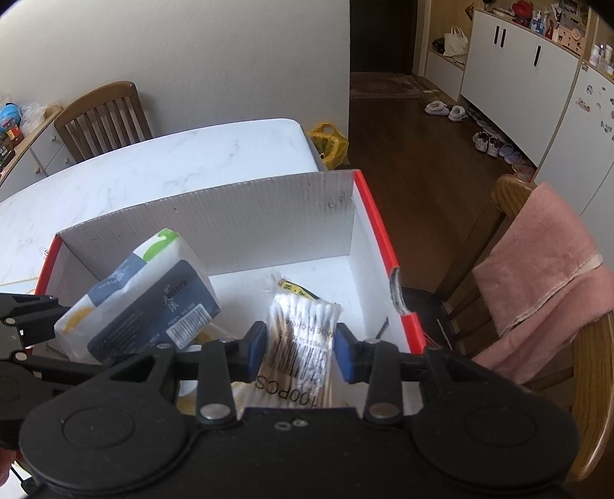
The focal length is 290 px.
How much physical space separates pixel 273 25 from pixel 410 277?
3.750 feet

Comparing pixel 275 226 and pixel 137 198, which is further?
pixel 137 198

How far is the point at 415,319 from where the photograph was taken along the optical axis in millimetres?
136

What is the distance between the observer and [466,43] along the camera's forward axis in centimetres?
155.9

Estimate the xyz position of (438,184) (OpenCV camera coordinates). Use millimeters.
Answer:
(766, -440, 1433)

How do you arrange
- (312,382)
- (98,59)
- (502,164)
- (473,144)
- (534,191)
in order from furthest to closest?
(473,144), (502,164), (98,59), (534,191), (312,382)

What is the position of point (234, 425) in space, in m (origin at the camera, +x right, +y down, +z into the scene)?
(-0.014, 0.035, 0.052)

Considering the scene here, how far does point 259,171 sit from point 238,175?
0.030 meters

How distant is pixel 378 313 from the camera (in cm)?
19.3

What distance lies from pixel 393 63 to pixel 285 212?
2956 millimetres

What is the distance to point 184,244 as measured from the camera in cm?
18.3

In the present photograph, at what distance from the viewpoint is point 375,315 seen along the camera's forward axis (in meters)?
0.205

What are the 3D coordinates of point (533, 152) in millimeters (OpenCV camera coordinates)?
(1435, -681, 1235)

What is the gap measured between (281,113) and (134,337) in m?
1.204

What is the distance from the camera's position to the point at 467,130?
176.6 centimetres

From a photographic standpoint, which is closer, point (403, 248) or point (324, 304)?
point (324, 304)

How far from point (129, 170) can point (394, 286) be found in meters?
0.474

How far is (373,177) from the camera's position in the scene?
4.845 feet

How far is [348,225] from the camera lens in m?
0.248

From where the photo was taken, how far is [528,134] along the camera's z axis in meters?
1.226

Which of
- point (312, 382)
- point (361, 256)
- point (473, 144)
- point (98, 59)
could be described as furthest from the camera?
point (473, 144)

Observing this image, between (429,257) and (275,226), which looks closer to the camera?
(275,226)

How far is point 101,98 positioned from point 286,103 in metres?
0.806
